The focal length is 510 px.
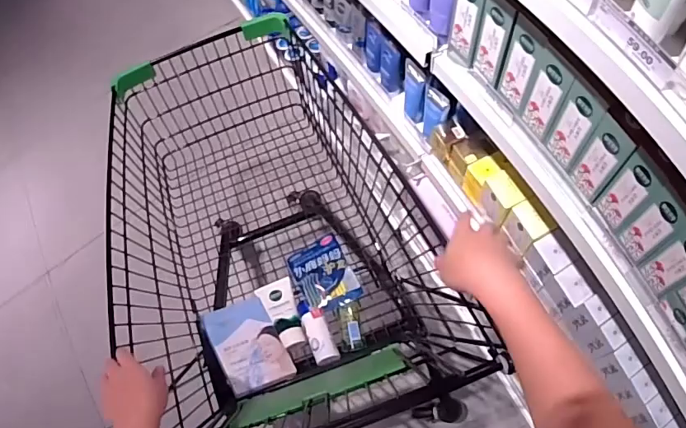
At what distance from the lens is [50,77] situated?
1993 mm

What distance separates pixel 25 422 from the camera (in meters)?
1.317

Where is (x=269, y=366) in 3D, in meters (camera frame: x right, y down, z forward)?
(-0.137, 0.281, 0.906)

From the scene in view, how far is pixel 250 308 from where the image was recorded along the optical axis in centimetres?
97.5

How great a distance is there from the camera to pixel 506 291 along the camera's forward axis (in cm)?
43.0

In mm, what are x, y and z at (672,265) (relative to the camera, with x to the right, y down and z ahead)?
(396, 51, 515)

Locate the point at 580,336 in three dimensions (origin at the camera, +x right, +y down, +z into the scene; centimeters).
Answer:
(42.8, 21.2, 82.4)

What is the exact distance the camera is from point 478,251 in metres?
0.467

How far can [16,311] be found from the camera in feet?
4.767

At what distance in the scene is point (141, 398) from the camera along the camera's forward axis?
1.553 feet

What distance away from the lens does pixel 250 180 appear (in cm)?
110.3

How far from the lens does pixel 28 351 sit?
54.83 inches
